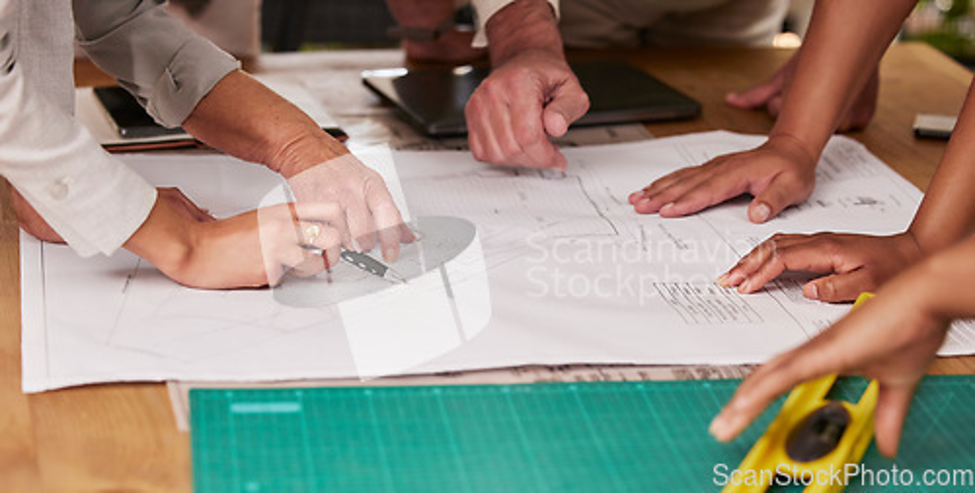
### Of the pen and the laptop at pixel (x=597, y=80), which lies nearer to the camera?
the pen

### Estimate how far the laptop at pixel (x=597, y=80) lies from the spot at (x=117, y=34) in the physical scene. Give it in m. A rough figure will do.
around 0.5 metres

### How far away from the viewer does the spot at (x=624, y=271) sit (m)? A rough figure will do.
around 1.2 metres

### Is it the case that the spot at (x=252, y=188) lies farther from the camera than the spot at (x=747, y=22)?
no

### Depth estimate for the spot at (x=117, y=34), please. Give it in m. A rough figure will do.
around 1.3 metres

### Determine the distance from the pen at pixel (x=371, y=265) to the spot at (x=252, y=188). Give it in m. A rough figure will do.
around 0.2 metres

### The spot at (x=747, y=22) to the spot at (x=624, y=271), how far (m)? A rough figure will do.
around 0.8 metres

